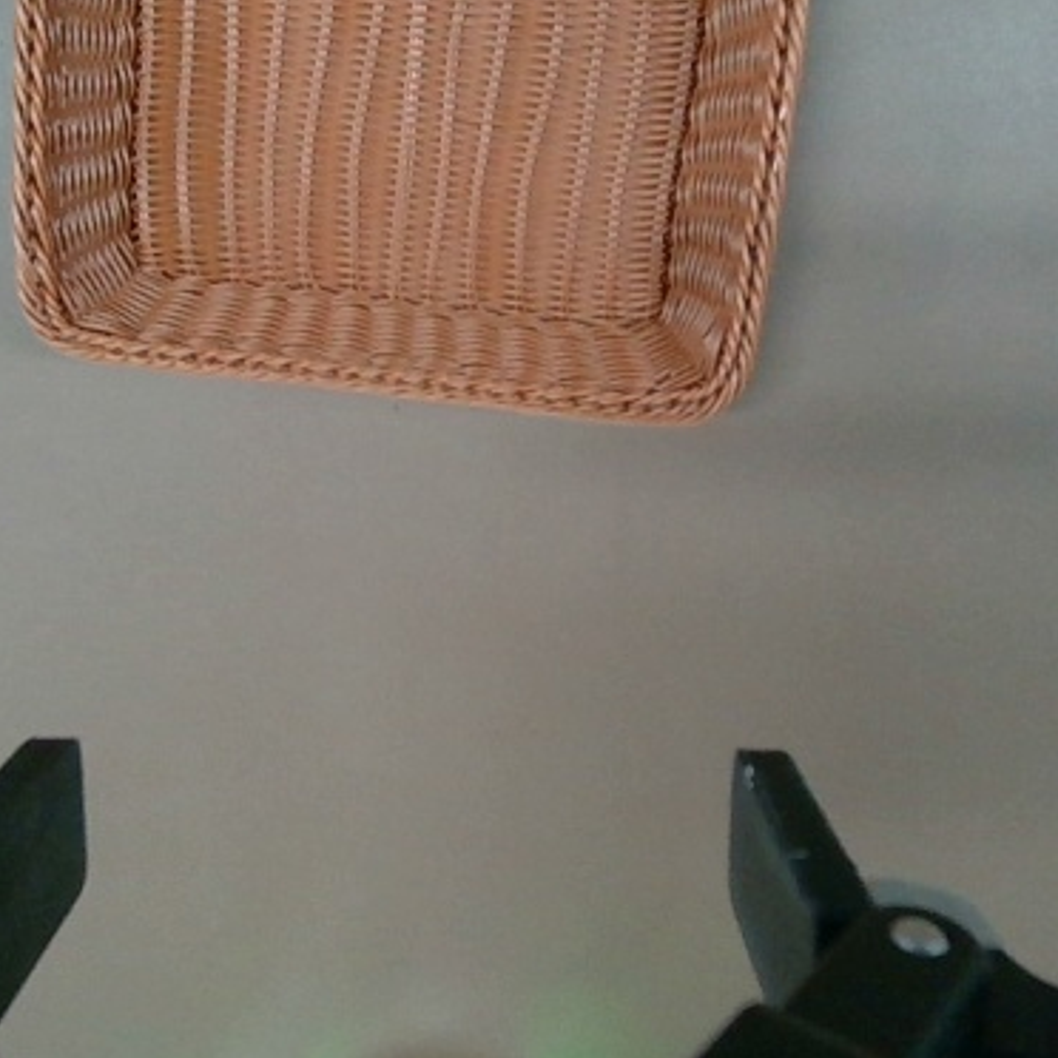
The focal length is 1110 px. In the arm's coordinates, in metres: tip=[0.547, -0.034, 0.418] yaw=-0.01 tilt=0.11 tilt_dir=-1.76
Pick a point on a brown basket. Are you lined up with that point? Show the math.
Brown basket: pixel (408, 112)
Going straight down, the gripper lands at: (470, 378)
Error right in the picture ~ -0.029 m
Error up in the picture ~ 0.126 m
Picture right, in the arm's axes = (cos(yaw), sin(yaw)) = (cos(-0.01), sin(-0.01)) = (1.000, -0.010)
Picture up, in the arm's axes = (-sin(yaw), cos(yaw)) = (0.010, 1.000)
Move = error right * picture right + error up * picture up = -0.029 * (1.000, -0.010) + 0.126 * (0.010, 1.000) = (-0.028, 0.126) m
Goal = tip + move = (0.547, -0.034) + (-0.028, 0.126) = (0.519, 0.092) m
Distance to move = sqrt((-0.028)**2 + 0.126**2) = 0.129 m
Lined up (within 0.02 m)? 0.129 >= 0.02, so no
